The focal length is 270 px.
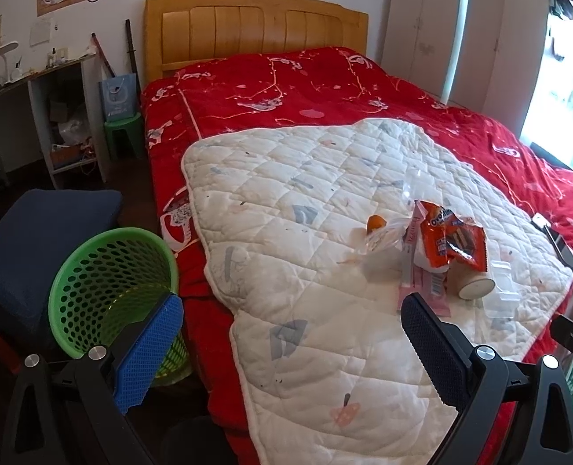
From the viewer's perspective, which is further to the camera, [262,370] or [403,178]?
[403,178]

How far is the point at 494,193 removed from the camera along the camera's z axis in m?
0.571

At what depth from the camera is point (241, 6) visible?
1336 mm

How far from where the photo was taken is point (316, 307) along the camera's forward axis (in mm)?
282

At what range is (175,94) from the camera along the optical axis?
110.6cm

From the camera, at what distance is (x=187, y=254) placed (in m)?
0.431

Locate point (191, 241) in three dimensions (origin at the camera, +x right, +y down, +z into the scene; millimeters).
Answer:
(-162, 17, 447)

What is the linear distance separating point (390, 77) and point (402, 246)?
5.611ft

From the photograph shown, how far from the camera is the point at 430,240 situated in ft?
0.882

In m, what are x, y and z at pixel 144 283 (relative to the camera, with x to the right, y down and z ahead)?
(-0.324, 0.119, 0.552)

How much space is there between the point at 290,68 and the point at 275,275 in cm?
150.9

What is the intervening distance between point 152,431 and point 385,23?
3.126 m

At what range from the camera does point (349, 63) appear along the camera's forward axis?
5.137ft

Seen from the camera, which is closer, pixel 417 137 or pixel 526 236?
pixel 526 236

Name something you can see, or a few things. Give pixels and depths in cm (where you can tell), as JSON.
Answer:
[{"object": "green mesh basket", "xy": [110, 282]}, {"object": "wrapper", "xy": [451, 238], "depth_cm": 27.4}, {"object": "blue chair", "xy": [40, 238]}]

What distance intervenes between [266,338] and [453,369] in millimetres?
226

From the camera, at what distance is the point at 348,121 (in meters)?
0.837

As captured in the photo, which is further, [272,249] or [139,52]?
[139,52]
